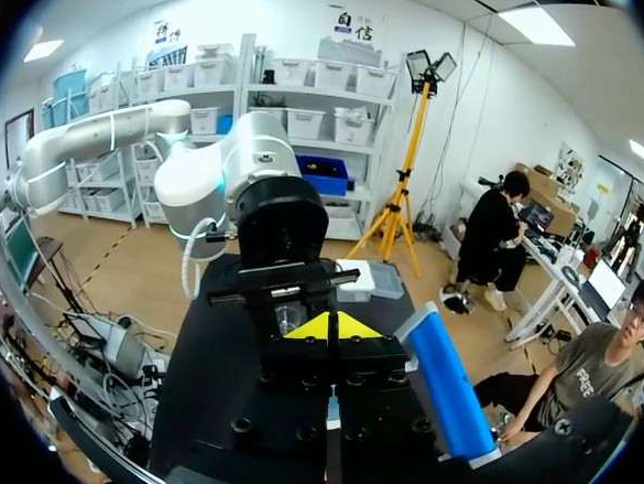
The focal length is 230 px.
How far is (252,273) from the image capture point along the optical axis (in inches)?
7.41

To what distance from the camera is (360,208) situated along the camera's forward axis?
232.2cm

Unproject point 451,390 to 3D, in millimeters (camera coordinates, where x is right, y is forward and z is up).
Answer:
(178, 240, -214)

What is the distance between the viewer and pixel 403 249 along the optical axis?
92.71 inches

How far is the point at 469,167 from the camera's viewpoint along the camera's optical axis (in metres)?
2.30

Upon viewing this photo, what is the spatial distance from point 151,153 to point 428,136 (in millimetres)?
2962

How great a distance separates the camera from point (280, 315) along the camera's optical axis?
0.54 metres

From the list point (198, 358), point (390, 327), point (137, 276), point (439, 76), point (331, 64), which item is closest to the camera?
point (198, 358)

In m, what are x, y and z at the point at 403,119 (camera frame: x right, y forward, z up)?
(0.802, 1.985, 1.214)

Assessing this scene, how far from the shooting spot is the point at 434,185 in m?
2.44

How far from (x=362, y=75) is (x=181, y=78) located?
1494mm

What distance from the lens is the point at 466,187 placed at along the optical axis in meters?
2.05

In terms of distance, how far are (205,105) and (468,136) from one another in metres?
2.84

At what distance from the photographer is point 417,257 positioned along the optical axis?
2.27m

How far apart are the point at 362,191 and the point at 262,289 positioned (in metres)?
1.96

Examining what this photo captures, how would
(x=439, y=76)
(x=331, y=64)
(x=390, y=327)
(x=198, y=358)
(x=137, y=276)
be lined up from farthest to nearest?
(x=137, y=276), (x=331, y=64), (x=439, y=76), (x=390, y=327), (x=198, y=358)

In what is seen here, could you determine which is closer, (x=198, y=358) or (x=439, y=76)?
(x=198, y=358)

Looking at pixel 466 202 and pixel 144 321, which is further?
pixel 466 202

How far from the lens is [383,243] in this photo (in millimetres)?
2072

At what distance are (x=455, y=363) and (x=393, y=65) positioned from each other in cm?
234.4

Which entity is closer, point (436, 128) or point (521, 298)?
point (521, 298)

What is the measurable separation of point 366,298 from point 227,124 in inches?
67.32

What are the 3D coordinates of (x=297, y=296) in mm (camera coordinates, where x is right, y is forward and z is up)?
(-21, 196, -46)
